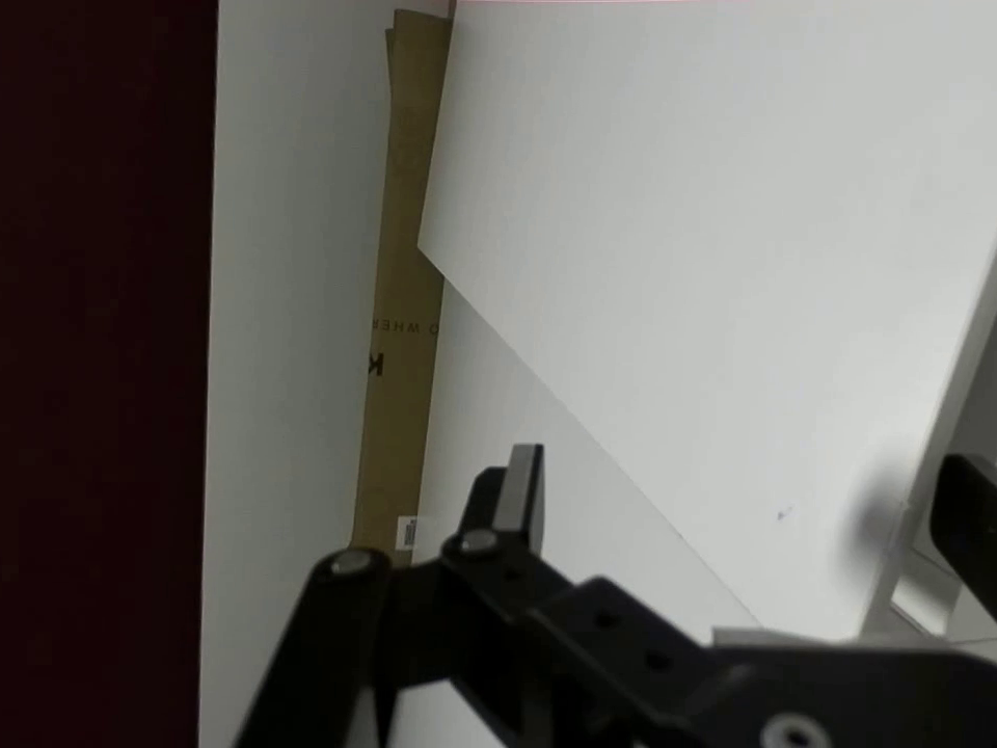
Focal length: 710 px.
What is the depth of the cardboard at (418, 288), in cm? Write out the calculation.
Physical size ≈ 8.0 cm
Opposite edges: (376, 286), (442, 290)
Size in the image = √((442 − 376)² + (290 − 286)²) = 66 px
Distance from the camera = focal length × physical size ÷ size in the image = 710 × 8.0 ÷ 66 = 86.1 cm
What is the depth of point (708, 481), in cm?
22.4
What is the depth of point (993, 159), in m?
0.147
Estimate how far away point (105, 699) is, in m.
1.456
